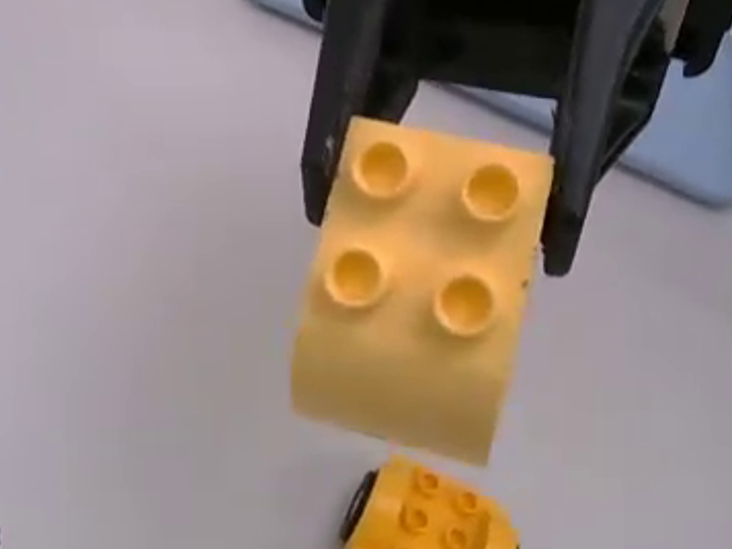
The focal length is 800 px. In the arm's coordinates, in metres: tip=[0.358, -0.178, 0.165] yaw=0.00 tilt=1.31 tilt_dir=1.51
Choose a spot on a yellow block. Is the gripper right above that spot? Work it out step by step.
Yellow block: at (425, 287)
Spot straight below the gripper: below the picture
Error right in the picture ≈ 0.006 m
Error up in the picture ≈ 0.029 m
Picture right, in the arm's axes = (cos(yaw), sin(yaw)) = (cos(0.00), sin(0.00)) = (1.000, 0.000)
Picture up, in the arm's axes = (-sin(yaw), cos(yaw)) = (0.000, 1.000)
Move = error right × picture right + error up × picture up = 0.006 × (1.000, 0.000) + 0.029 × (0.000, 1.000) = (0.006, 0.029) m
Goal = tip + move = (0.358, -0.178) + (0.006, 0.029) = (0.364, -0.149) m
Length of the move = √(0.006² + 0.029²) = 0.030 m
Lined up (within 0.02 m)? 0.030 ≥ 0.02, so no
